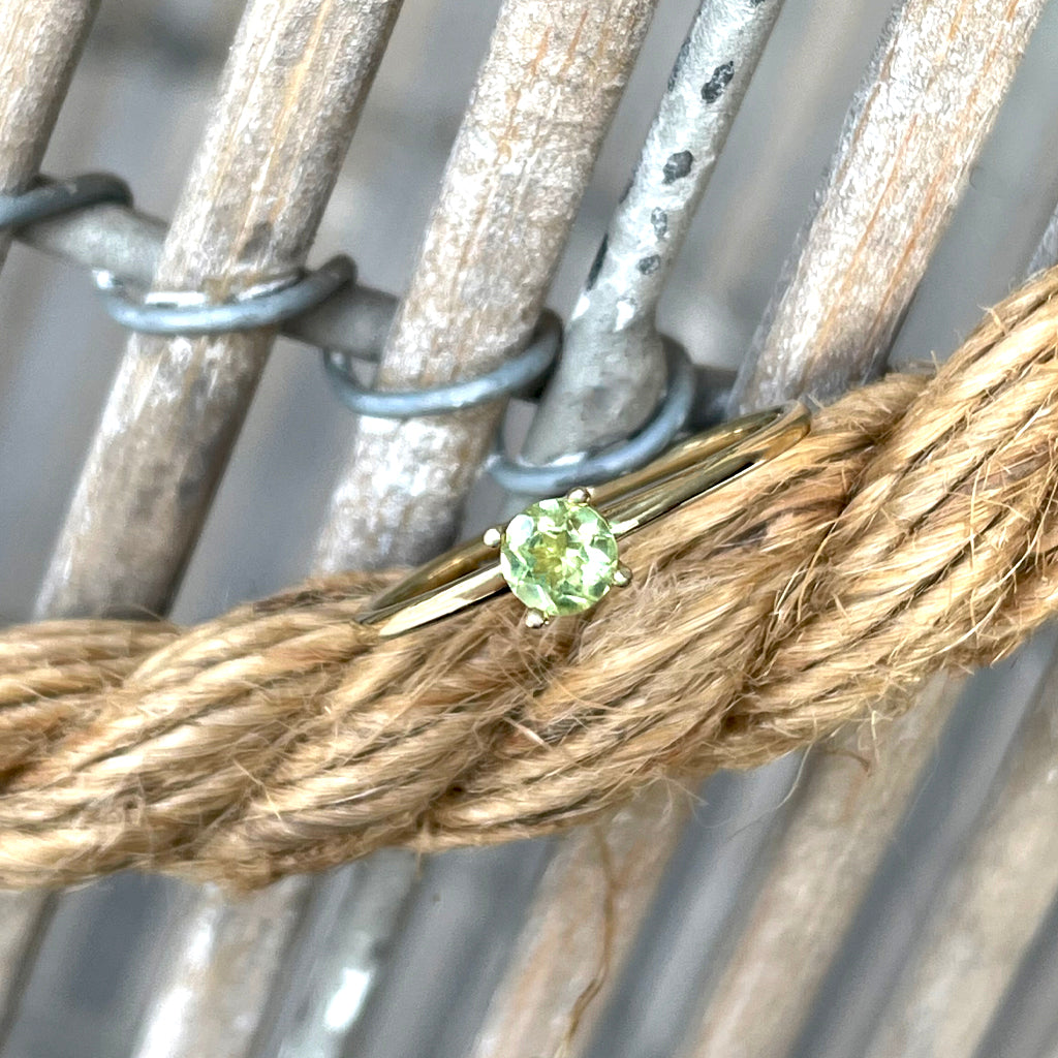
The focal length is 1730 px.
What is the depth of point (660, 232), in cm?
7.6
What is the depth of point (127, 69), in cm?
9.9
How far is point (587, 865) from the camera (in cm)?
8.6
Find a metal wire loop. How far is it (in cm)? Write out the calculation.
Pixel: (224, 313)
Opposite edges: (111, 313), (351, 281)
Size in the image = sqrt((351 - 111)^2 + (313 - 281)^2) = 242 px
Physical size: about 1.1 cm
Depth = focal length * physical size / size in the image = 1730 * 1.1 / 242 = 7.9 cm
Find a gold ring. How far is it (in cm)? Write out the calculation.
Pixel: (582, 532)
Opposite edges: (379, 630), (807, 417)
Size in the image = sqrt((807 - 379)^2 + (630 - 417)^2) = 478 px
Physical size: about 1.9 cm
Depth = focal length * physical size / size in the image = 1730 * 1.9 / 478 = 6.9 cm
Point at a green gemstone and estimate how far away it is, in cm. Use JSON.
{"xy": [559, 557], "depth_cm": 6.7}
